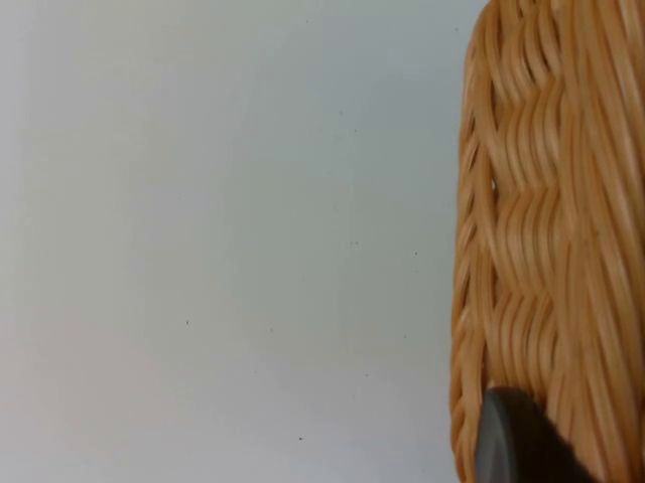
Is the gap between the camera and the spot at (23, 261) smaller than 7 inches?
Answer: No
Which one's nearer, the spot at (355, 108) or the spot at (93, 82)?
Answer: The spot at (93, 82)
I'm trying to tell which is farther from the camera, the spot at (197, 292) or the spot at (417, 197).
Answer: The spot at (417, 197)
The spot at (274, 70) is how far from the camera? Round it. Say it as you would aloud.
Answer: Eleven inches
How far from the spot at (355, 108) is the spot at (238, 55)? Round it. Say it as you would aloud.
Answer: Two inches
